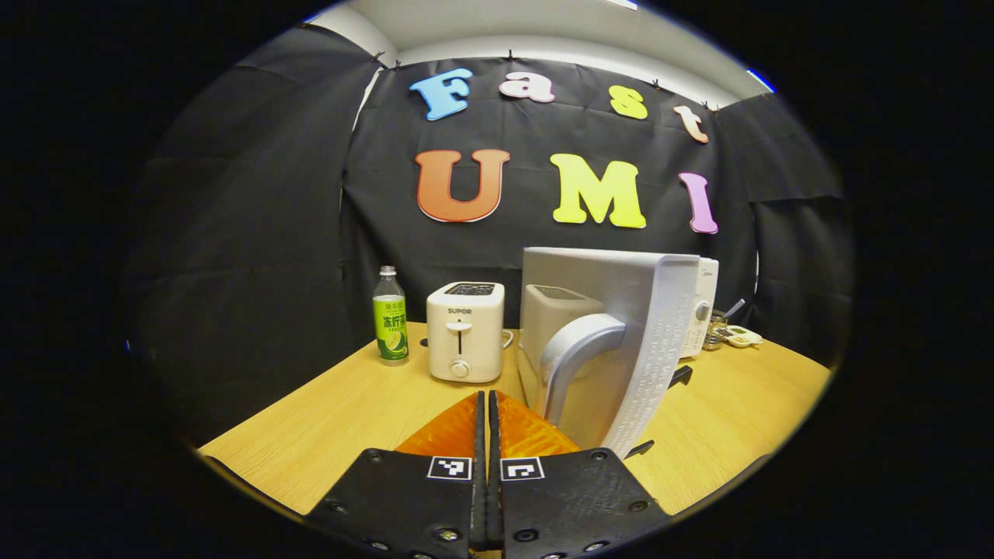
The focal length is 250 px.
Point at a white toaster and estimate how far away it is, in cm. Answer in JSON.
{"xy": [467, 301], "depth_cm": 37.5}
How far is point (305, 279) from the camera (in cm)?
60.2
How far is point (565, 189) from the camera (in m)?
0.758
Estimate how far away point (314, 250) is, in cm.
62.3
